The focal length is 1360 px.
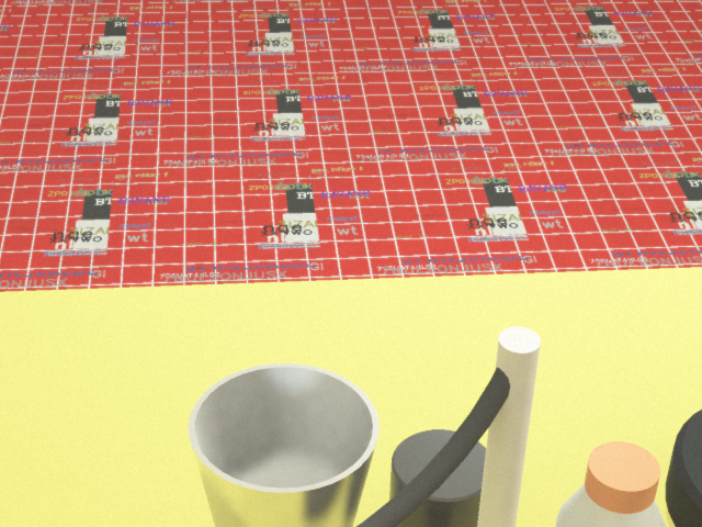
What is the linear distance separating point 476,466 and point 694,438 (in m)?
0.126

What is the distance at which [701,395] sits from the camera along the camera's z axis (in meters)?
0.798

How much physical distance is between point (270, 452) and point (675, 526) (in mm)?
213

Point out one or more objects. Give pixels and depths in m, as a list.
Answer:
- cup (283, 447): 0.701 m

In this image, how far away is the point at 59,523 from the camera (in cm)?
70.1

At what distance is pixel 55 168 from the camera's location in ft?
7.211

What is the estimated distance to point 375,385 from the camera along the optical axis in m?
0.797

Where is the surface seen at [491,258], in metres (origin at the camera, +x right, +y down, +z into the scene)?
(0.210, -0.007, 2.022)

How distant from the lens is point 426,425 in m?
0.770

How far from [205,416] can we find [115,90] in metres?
1.831

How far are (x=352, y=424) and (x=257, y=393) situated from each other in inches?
2.02

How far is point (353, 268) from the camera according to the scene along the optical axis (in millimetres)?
1992

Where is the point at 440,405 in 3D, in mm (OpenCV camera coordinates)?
(52, 82, 784)

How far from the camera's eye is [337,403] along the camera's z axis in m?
0.680

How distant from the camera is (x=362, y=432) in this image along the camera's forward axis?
665mm
